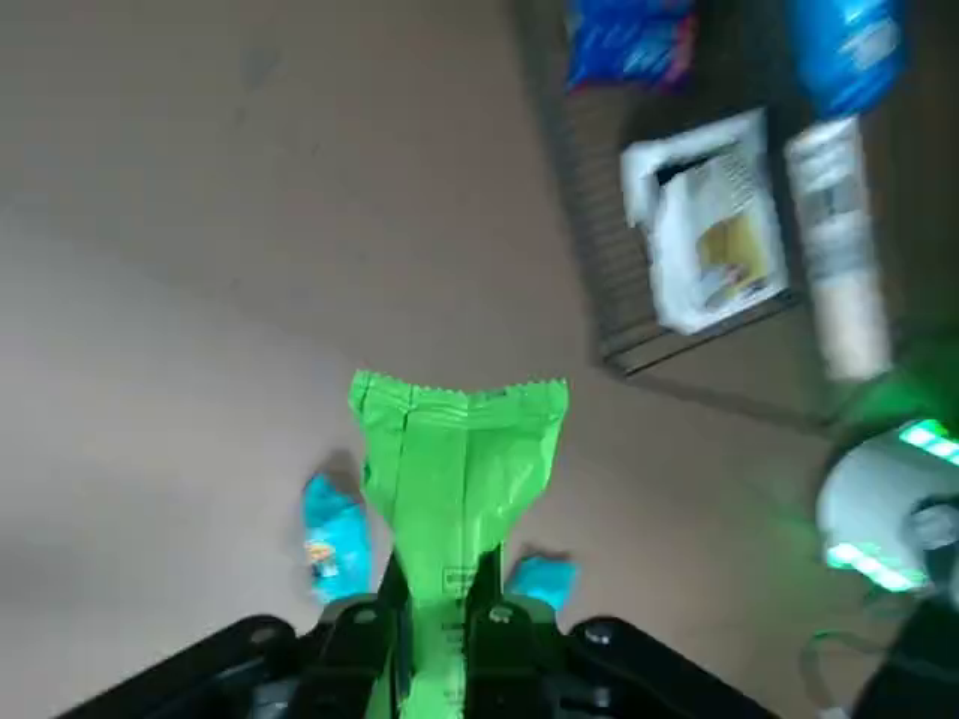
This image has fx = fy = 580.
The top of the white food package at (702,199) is 62 mm above the table.
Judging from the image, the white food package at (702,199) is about 155 mm long.
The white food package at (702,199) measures 109 mm across.
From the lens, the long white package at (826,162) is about 319 mm away.
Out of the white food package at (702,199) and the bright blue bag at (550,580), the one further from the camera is the bright blue bag.
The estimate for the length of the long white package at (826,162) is 154 mm.
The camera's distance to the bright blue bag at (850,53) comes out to 305 mm.
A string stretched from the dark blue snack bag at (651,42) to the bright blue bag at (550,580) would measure 467 mm.
